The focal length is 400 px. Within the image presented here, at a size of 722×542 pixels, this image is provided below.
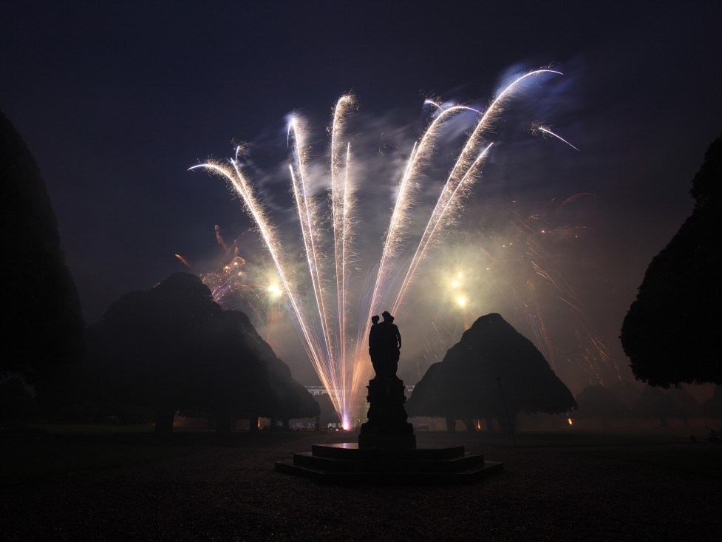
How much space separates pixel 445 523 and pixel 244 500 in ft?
13.4

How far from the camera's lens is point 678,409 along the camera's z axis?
70601mm

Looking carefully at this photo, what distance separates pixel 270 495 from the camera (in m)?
8.77

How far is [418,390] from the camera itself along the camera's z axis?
54576mm

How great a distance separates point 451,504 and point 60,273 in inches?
681

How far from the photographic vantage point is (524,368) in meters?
44.1

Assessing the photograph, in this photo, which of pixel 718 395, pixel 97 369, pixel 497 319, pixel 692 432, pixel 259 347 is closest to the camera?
pixel 97 369

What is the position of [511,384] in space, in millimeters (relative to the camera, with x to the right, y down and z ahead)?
(16130, 12148, 43675)

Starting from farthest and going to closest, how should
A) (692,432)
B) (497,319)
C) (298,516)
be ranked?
(692,432) > (497,319) > (298,516)

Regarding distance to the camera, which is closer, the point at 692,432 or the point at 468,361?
the point at 468,361

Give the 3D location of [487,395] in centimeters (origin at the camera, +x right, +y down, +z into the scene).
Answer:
(1369, 1359, 4415)

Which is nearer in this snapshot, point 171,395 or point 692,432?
point 171,395

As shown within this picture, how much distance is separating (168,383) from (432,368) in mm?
34393

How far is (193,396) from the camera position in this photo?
103ft

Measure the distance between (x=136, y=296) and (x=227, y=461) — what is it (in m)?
24.7

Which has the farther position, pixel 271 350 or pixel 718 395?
pixel 718 395

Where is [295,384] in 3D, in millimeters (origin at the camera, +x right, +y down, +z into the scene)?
(-9446, 16384, 57825)

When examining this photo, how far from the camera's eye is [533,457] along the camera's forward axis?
17736 mm

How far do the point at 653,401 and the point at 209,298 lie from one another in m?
76.0

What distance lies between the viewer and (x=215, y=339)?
3421 cm

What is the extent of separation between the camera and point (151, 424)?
6281cm

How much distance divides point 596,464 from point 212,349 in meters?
28.2

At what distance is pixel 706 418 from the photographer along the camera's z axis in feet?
228
